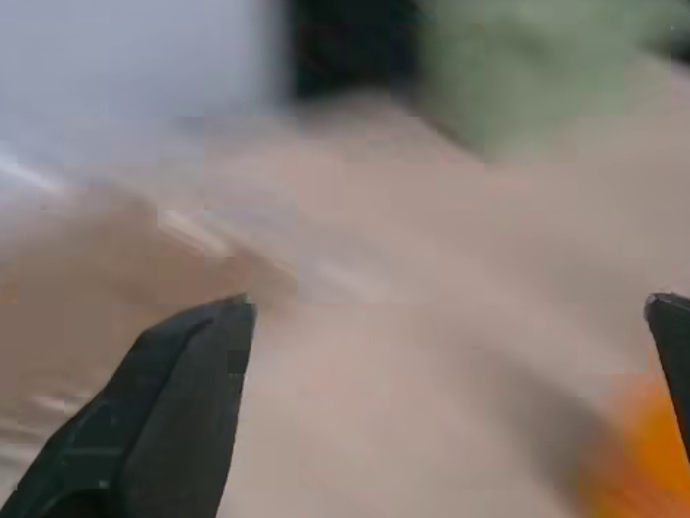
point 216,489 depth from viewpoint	8.2 centimetres
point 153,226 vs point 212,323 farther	point 153,226
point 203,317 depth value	8.3 centimetres
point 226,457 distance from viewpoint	8.7 centimetres
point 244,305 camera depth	9.8 centimetres
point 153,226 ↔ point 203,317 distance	37.6 centimetres
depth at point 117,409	6.5 centimetres
